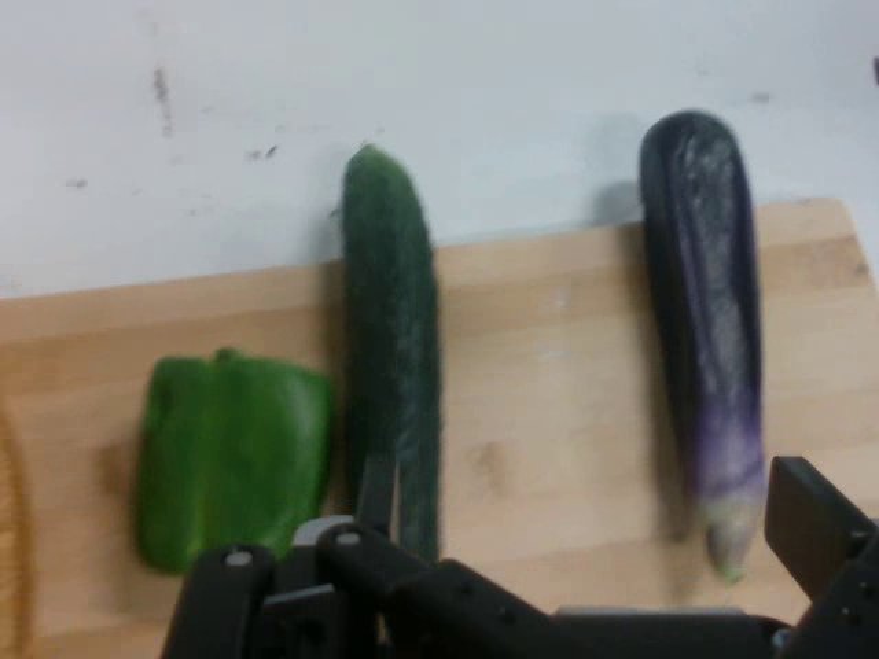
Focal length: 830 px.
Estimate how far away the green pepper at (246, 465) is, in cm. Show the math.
Actual span ≈ 6.0 cm
Endpoints: (142, 454), (327, 474)
Span in pixels = √((327 − 142)² + (474 − 454)²) = 186 px
Distance = focal length × actual span ÷ span in pixels = 830 × 6.0 ÷ 186 = 26.8 cm
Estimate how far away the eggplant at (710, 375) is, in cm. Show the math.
Actual span ≈ 18.8 cm
Endpoints: (689, 111), (727, 578)
Span in pixels = √((727 − 689)² + (578 − 111)²) = 469 px
Distance = focal length × actual span ÷ span in pixels = 830 × 18.8 ÷ 469 = 33.3 cm
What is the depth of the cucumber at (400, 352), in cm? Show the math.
Actual span ≈ 3.4 cm
Endpoints: (348, 353), (439, 352)
Span in pixels = √((439 − 348)² + (353 − 352)²) = 91 px
Distance = focal length × actual span ÷ span in pixels = 830 × 3.4 ÷ 91 = 31.0 cm
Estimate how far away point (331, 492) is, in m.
0.315
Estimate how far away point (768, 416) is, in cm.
34.8
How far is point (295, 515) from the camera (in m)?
0.274
